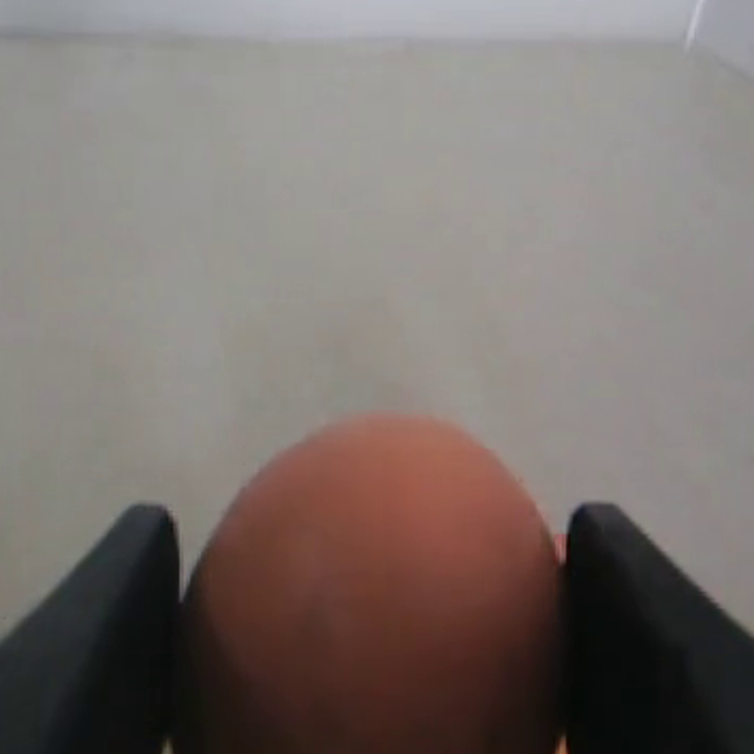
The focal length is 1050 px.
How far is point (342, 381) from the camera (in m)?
0.364
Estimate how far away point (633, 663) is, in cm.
9.2
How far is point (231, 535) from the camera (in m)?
0.108
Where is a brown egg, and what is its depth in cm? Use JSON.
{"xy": [370, 656], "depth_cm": 9.6}
